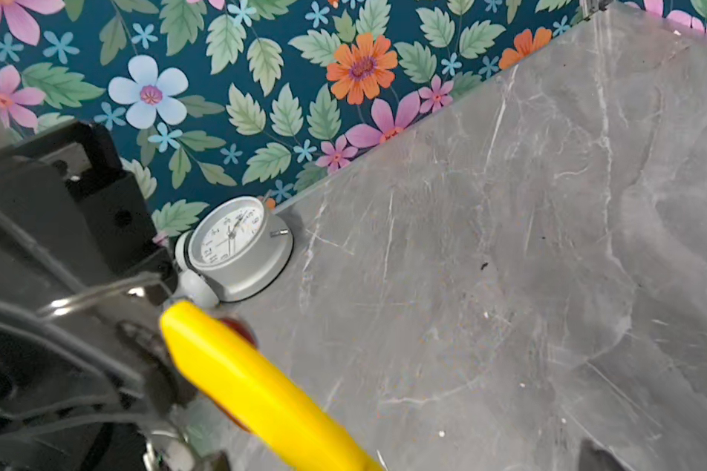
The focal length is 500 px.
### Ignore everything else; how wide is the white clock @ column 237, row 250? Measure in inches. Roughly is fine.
4in

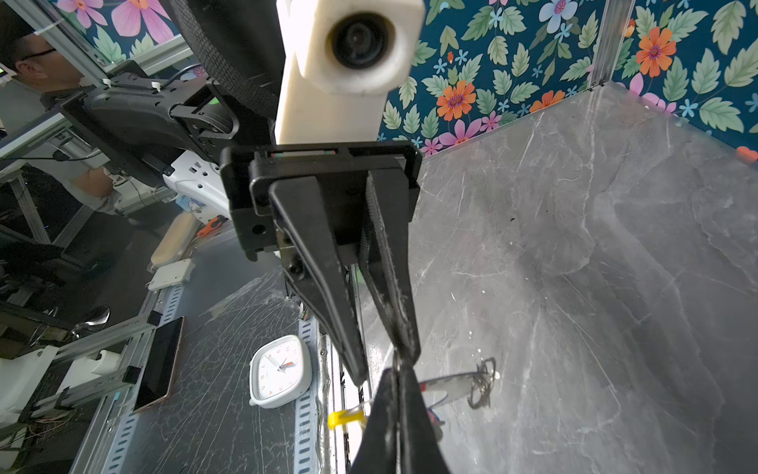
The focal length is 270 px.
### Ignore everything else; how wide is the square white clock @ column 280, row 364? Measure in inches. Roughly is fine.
4in

